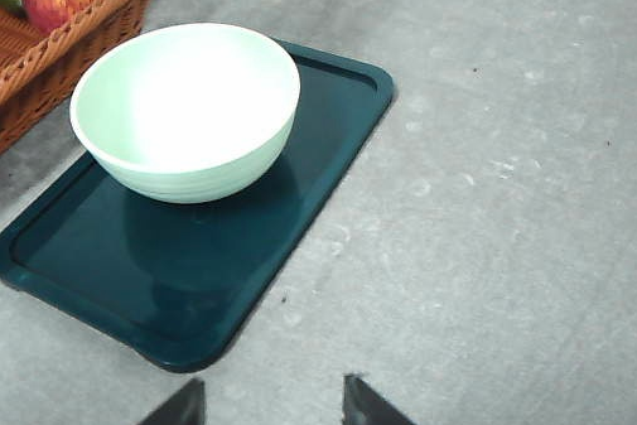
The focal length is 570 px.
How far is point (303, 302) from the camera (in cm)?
31.9
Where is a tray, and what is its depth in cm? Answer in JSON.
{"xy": [167, 278], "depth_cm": 32.9}
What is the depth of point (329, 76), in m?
0.427
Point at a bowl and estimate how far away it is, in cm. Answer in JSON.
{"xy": [183, 111], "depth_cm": 38.5}
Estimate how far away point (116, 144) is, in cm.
35.3
